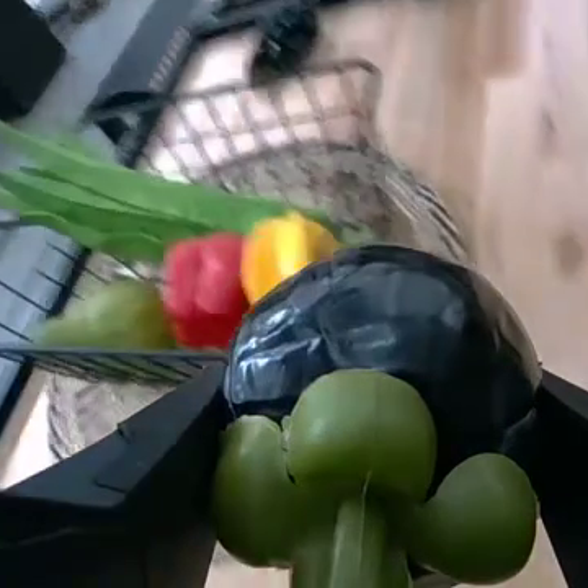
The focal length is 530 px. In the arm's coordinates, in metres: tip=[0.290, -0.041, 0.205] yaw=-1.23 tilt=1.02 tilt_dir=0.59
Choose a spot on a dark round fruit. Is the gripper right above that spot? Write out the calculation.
Dark round fruit: at (381, 353)
Spot straight below the gripper: (385, 390)
Gap right in the image: about 0.008 m
Gap up in the image: about -0.009 m, ignoring height (the point only appears above the landing spot because of the viewpoint)
Image right, in the arm's axes = (cos(yaw), sin(yaw)) = (cos(-1.23), sin(-1.23)) = (0.334, -0.942)
Image up, in the arm's axes = (-sin(yaw), cos(yaw)) = (0.942, 0.334)
Move = gap right * image right + gap up * image up = 0.008 * (0.334, -0.942) + (-0.009) * (0.942, 0.334) = (-0.006, -0.011) m
Goal = tip + move = (0.290, -0.041) + (-0.006, -0.011) = (0.284, -0.052) m
Distance to move = sqrt((-0.006)^2 + (-0.011)^2) = 0.013 m
Lined up (within 0.02 m)? 0.013 < 0.02, so yes
